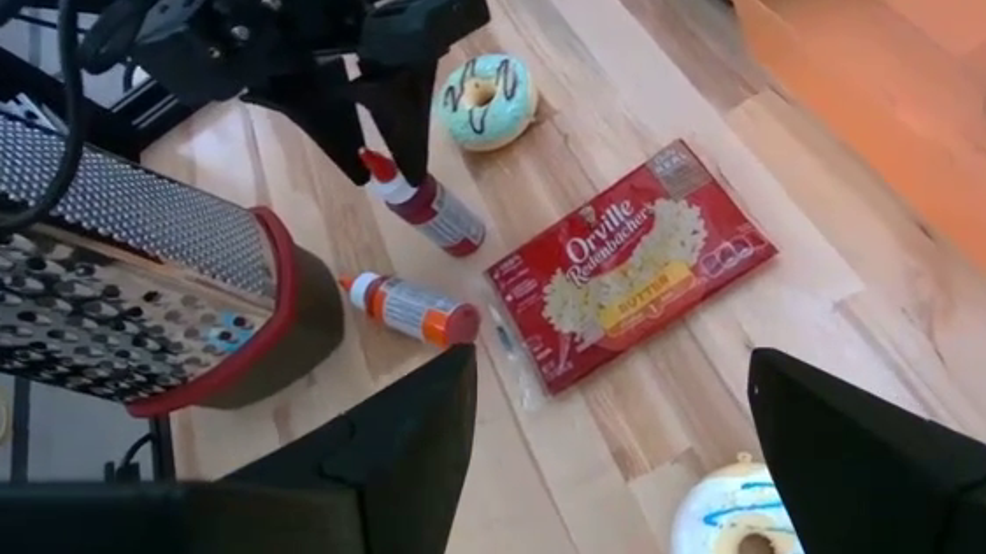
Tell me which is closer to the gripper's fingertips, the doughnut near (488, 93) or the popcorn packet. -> the popcorn packet
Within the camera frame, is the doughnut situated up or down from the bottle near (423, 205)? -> up
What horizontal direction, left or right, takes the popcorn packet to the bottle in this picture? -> left
